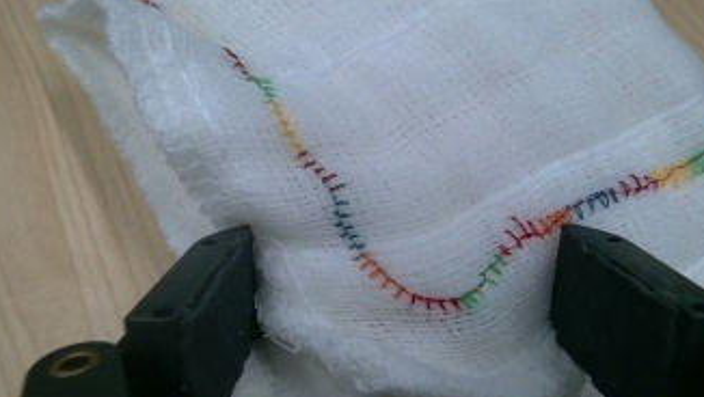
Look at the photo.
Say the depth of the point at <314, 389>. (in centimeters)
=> 8.1 centimeters
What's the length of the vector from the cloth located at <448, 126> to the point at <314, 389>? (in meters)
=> 0.058 meters
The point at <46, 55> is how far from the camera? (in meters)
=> 0.141 meters
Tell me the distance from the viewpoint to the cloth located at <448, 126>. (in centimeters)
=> 9.8 centimeters
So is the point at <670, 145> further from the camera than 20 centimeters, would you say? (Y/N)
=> N
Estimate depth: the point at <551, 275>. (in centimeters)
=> 9.0 centimeters
